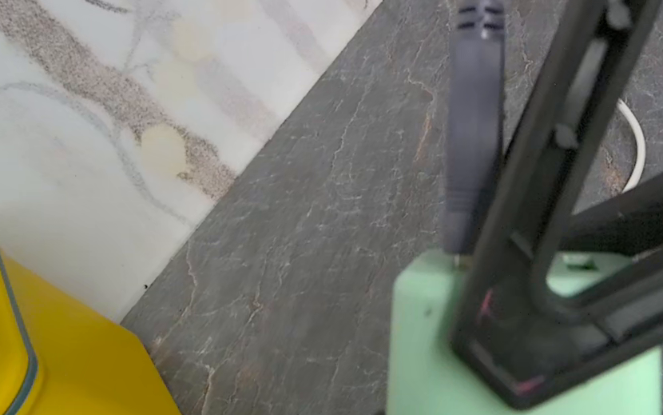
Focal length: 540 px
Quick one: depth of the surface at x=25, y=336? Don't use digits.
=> three hundred thirty-four millimetres
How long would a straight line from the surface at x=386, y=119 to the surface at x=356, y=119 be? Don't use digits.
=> thirty-three millimetres
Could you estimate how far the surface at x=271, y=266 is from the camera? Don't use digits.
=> four hundred sixty-eight millimetres
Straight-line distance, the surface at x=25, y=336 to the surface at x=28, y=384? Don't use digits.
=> twenty-nine millimetres
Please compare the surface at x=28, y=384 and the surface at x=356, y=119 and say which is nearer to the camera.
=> the surface at x=28, y=384
